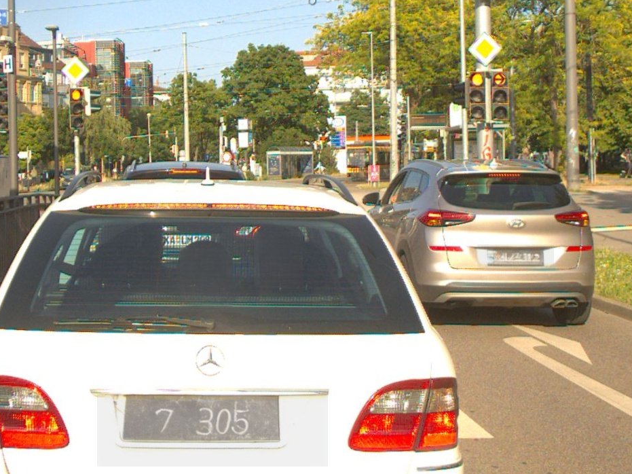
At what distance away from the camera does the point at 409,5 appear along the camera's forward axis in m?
69.2

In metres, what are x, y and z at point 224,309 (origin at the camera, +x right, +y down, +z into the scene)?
(-0.28, 0.21, 3.33)

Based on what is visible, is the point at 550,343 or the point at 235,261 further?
the point at 550,343

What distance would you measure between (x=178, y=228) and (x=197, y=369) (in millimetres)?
602

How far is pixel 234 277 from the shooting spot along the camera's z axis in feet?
11.0

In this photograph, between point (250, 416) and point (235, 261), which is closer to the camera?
point (250, 416)

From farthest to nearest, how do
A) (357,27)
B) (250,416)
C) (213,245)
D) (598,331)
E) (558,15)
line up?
(357,27), (558,15), (598,331), (213,245), (250,416)

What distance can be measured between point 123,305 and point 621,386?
5719 mm

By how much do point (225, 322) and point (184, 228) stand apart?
0.40 m

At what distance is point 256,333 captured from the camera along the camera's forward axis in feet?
11.0

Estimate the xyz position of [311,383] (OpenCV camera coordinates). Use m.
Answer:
(-0.02, 0.42, 3.35)

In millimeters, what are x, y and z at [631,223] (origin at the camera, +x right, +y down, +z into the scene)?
(6897, -303, 24903)

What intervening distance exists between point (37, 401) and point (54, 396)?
0.26 ft

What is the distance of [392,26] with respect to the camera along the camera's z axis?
6688 centimetres

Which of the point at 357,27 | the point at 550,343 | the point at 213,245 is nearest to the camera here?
the point at 213,245

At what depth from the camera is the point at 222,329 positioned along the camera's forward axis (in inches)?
129

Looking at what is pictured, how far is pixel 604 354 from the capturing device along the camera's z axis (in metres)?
9.71

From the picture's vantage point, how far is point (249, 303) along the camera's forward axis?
351 cm

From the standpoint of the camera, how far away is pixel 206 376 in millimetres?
3285

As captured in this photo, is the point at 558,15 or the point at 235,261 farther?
the point at 558,15

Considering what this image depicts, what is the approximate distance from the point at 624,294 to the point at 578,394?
5.29 m

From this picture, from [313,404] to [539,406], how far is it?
4465 millimetres

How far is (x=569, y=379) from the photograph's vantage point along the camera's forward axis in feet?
28.2
